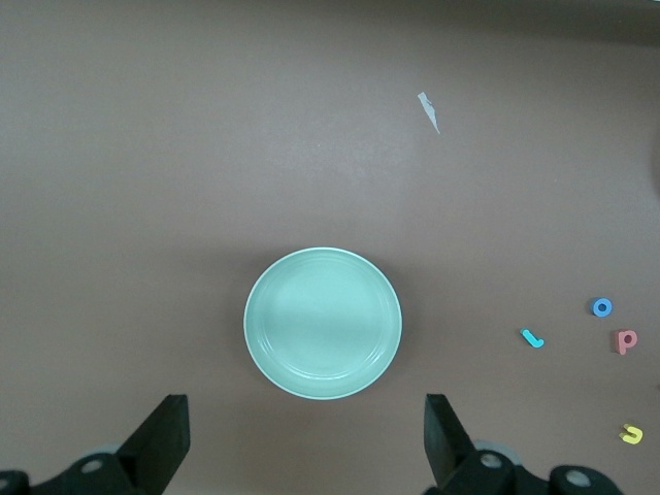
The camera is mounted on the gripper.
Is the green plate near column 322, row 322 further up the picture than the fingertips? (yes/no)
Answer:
yes
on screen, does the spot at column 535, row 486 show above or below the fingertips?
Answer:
below
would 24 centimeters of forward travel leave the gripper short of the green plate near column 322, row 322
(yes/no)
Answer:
yes
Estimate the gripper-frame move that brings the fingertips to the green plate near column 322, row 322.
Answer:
0.5 centimeters left / 6.1 centimeters down / 35.5 centimeters forward
